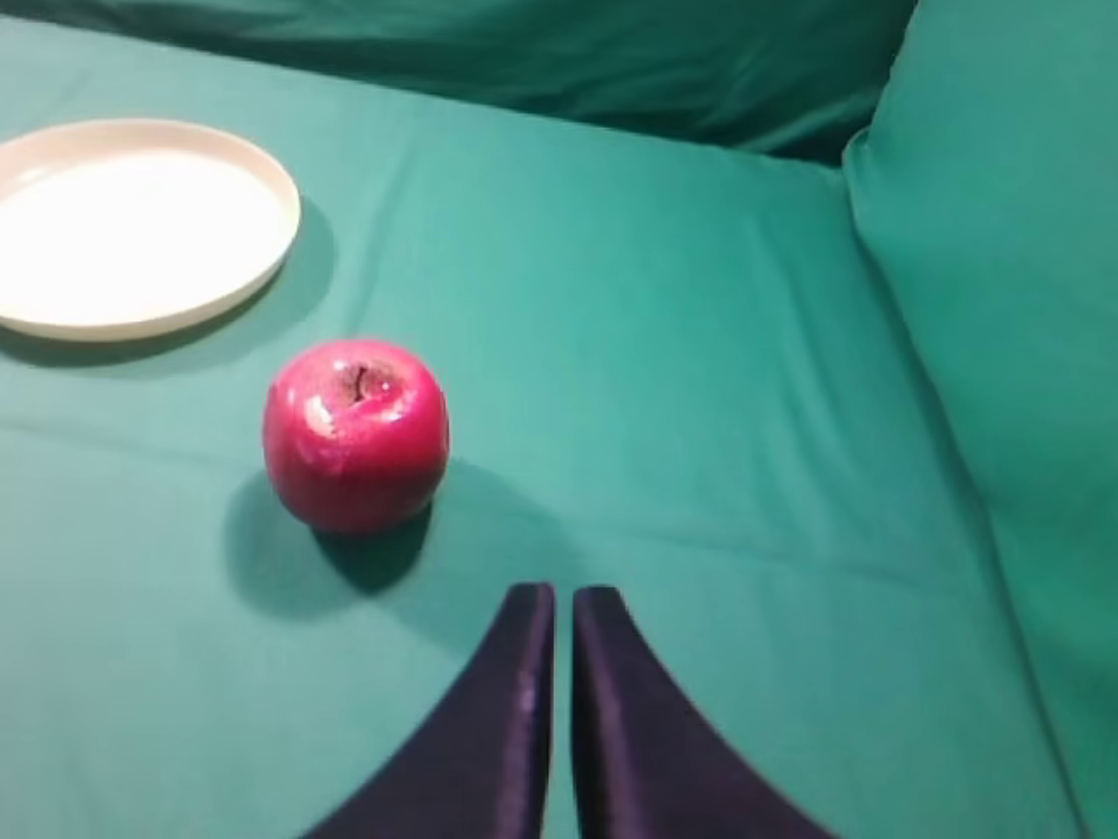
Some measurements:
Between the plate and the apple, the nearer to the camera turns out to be the apple.
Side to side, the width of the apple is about 3 in.
